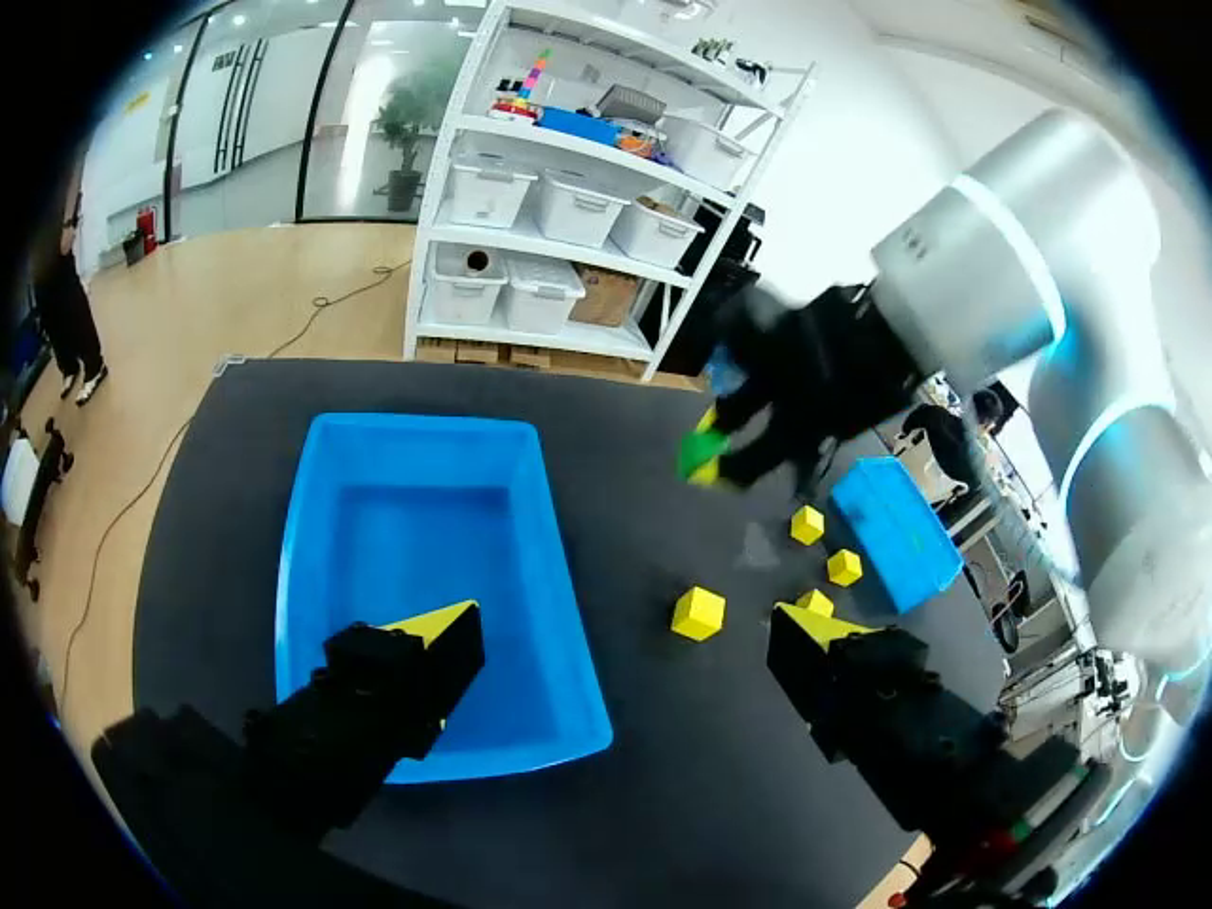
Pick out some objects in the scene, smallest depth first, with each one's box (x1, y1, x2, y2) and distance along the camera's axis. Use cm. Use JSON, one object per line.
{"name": "blue plastic tray", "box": [275, 415, 612, 784], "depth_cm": 26.3}
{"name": "yellow cube", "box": [670, 587, 725, 642], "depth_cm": 28.9}
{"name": "yellow cube", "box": [828, 549, 864, 587], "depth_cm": 40.1}
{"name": "yellow cube", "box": [790, 506, 824, 545], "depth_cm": 42.4}
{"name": "small blue bin", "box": [829, 456, 962, 614], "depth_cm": 43.0}
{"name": "clear plastic storage box", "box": [449, 153, 538, 229], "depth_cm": 104.8}
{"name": "white storage shelf", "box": [458, 114, 735, 210], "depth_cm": 110.5}
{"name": "clear plastic storage box", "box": [661, 116, 756, 191], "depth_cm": 111.7}
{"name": "clear plastic storage box", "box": [538, 169, 631, 246], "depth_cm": 119.4}
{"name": "white storage shelf", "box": [430, 203, 691, 288], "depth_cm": 119.8}
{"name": "clear plastic storage box", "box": [426, 244, 508, 324], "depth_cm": 128.3}
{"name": "clear plastic storage box", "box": [610, 203, 704, 269], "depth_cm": 133.6}
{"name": "clear plastic storage box", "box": [504, 254, 585, 333], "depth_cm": 140.5}
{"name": "white storage shelf", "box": [417, 305, 653, 362], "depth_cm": 175.1}

